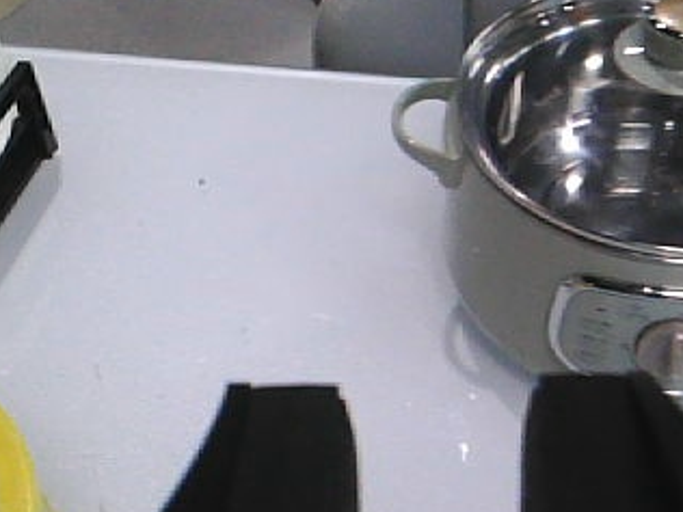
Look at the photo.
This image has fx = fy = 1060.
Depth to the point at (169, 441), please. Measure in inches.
24.0 inches
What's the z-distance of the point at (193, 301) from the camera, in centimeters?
67.9 centimeters
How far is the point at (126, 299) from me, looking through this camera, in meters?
0.683 meters
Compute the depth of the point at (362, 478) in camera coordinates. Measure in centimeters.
58.6 centimeters
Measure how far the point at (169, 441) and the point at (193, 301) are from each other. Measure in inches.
4.0 inches
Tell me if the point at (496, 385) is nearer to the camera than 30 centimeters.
No
